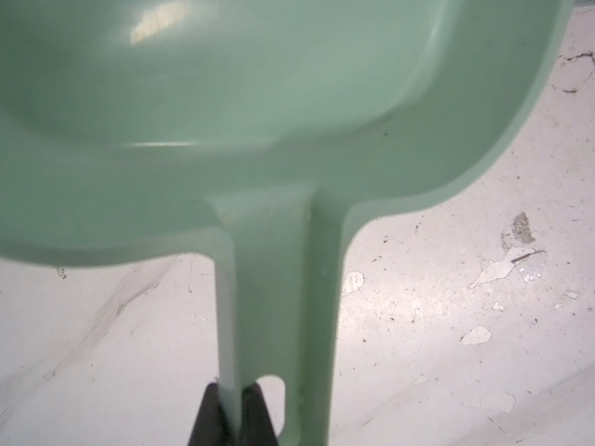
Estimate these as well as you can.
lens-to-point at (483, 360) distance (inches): 9.8
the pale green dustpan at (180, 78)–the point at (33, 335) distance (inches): 12.5
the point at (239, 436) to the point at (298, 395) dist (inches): 0.8
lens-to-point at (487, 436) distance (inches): 10.2
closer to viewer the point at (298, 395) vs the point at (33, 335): point at (298, 395)
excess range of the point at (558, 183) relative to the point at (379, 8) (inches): 5.4
